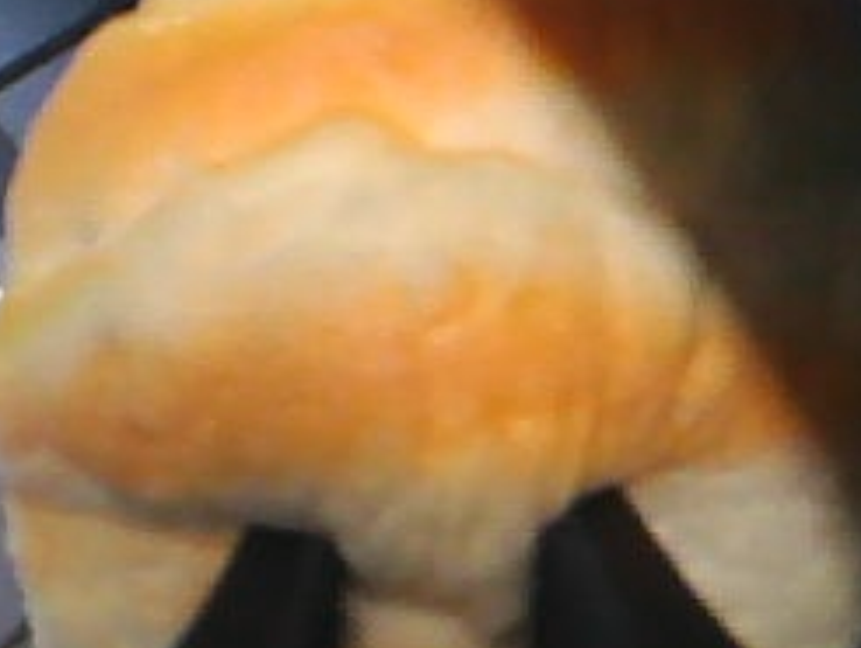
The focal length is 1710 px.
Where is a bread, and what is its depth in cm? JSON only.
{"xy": [460, 204], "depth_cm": 10.2}
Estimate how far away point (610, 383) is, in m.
0.103
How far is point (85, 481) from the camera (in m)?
0.106
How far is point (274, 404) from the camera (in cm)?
9.9
